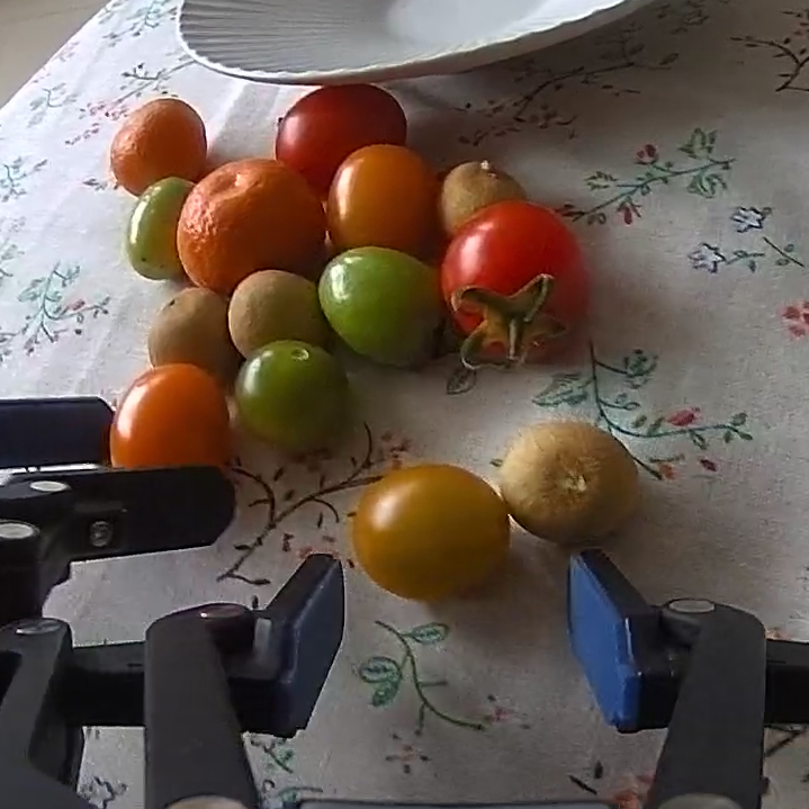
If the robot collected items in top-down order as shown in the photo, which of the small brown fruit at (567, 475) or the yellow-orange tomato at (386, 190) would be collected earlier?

the yellow-orange tomato

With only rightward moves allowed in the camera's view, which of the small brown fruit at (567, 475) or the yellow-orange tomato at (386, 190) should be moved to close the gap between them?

the yellow-orange tomato

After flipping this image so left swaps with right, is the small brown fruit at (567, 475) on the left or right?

left

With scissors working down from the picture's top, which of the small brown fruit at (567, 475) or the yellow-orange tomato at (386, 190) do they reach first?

the yellow-orange tomato

